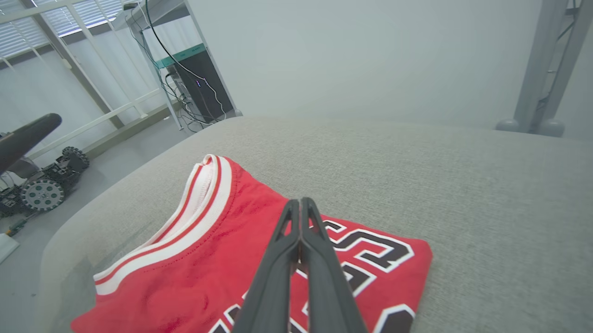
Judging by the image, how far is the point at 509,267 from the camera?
0.441ft

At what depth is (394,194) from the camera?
20.8cm

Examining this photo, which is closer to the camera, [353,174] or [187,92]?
[353,174]

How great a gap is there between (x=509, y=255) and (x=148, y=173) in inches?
21.65

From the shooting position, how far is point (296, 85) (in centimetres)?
74.9

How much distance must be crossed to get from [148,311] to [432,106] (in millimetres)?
635

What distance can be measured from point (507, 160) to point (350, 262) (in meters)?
0.19

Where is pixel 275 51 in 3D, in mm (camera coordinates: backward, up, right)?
(-717, 420, -62)

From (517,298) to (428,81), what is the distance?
0.52m

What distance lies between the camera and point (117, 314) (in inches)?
5.22

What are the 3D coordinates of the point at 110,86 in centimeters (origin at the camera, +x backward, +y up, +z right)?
(-198.0, 86.5, -164.7)

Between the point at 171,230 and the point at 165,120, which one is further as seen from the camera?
the point at 165,120

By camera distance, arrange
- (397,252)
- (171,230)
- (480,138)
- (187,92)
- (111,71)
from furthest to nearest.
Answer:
(111,71)
(187,92)
(480,138)
(171,230)
(397,252)

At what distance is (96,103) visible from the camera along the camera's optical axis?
1.91m

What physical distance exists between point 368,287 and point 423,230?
2.98 inches

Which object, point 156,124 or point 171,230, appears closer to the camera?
point 171,230

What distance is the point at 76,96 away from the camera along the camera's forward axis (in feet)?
5.94

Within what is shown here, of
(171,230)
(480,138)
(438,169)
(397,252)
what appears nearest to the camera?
(397,252)

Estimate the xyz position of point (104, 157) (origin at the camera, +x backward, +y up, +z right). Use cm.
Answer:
(-181.3, 21.3, -155.0)

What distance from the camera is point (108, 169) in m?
1.55

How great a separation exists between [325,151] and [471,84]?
1.311ft

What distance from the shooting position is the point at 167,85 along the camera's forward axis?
1663 mm

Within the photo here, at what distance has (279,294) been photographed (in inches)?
2.40
